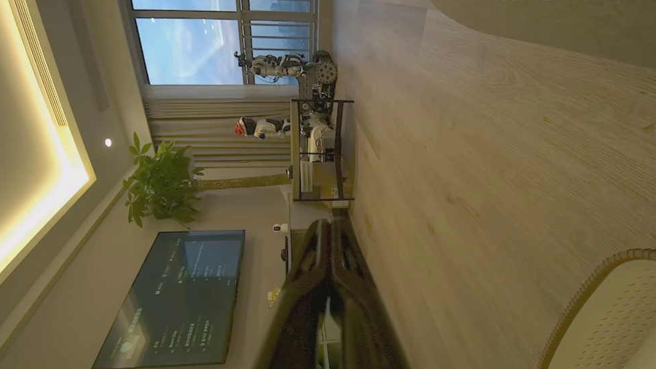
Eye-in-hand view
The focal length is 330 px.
camera to point (230, 361) distance pls -> Approximately 206 cm.
which one is more distant point (291, 47) or point (69, 224) -> My answer is point (291, 47).
Point (204, 200) and point (59, 69): which of them is farther from the lens? -> Point (204, 200) is more distant.
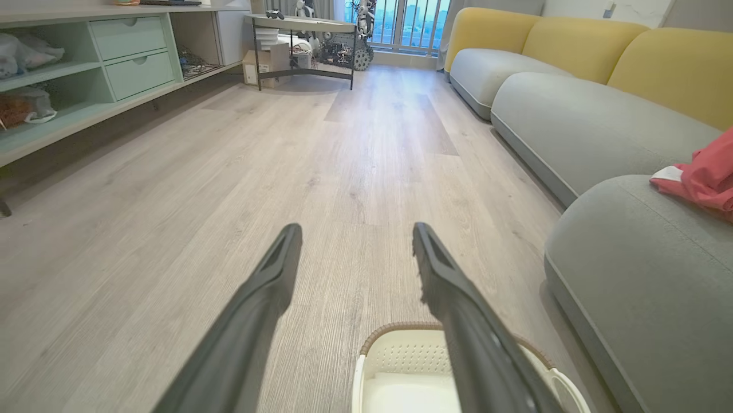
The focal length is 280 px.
camera to point (374, 34) distance pls -> Approximately 354 cm.
which one is more distant point (379, 36) or point (496, 114) -> My answer is point (379, 36).
Point (91, 354) and point (412, 214): which of them is farther from the lens? -> Point (412, 214) is more distant.
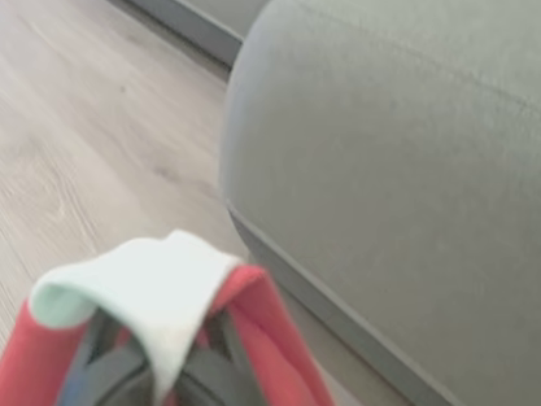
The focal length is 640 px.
camera to point (388, 42) distance pls -> Approximately 48 cm.
which one is more distant point (392, 301) or point (117, 46) -> My answer is point (117, 46).
Point (304, 292) and point (505, 339): which of them is farther from the lens? -> Point (304, 292) is more distant.
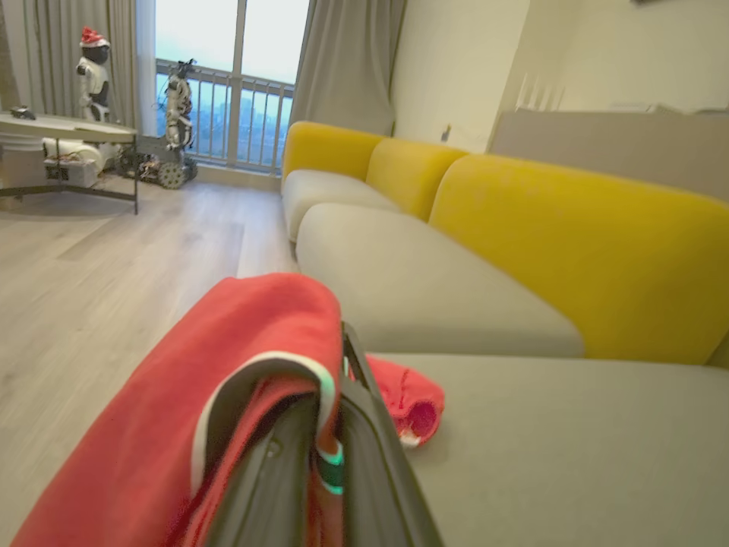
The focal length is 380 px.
camera to point (443, 285) distance pls -> Approximately 94 cm.
which one is more distant point (38, 154) or point (33, 78) -> My answer is point (33, 78).
Point (209, 106) and point (716, 150): which of them is farther from the lens? -> Point (209, 106) is more distant.
